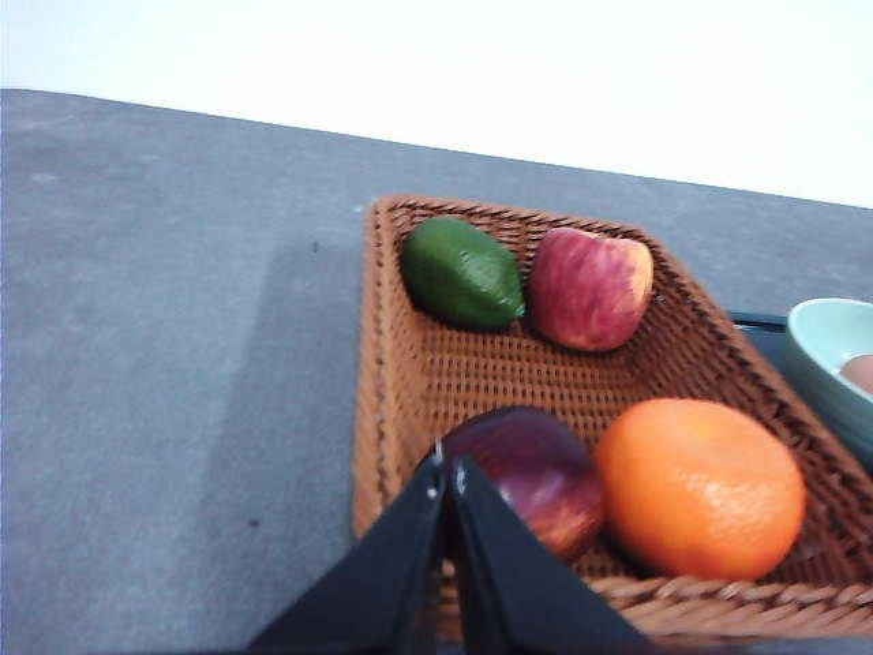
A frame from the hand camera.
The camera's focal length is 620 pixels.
[request] If the photo were flipped vertically, which side would the red-yellow apple at pixel (589, 288) be on, right or left?
[reply] right
[request] To move the red-yellow apple at pixel (589, 288) toward the frame edge it is already nearest, should the wrist yaw left or right?
[reply] left
[request] If the camera fired its flash, would the dark purple fruit at pixel (535, 478) catch less of that light than the red-yellow apple at pixel (589, 288)?
[reply] no
[request] Does `assert z(the green fruit at pixel (461, 272)) <= z(the dark purple fruit at pixel (535, 478))` pass, with z the distance along the camera's optical axis?
[reply] no
